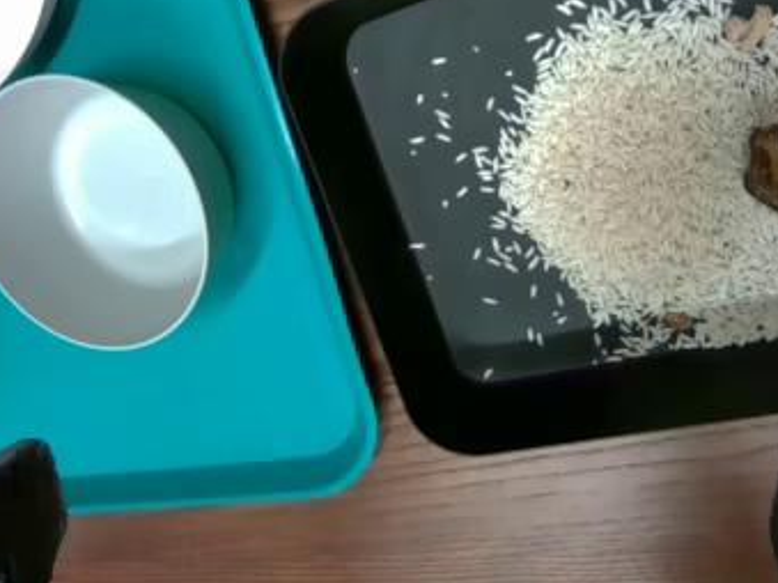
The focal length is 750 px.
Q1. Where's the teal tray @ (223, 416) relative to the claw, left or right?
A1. left

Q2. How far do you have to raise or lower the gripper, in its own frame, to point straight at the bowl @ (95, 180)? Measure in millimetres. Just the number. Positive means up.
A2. -62

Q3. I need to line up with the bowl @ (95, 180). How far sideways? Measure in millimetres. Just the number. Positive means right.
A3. -153

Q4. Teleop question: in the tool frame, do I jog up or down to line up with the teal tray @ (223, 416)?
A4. down

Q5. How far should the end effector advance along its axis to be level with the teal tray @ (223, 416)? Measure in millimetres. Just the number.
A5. 232

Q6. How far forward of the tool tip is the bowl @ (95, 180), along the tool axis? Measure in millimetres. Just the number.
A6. 255

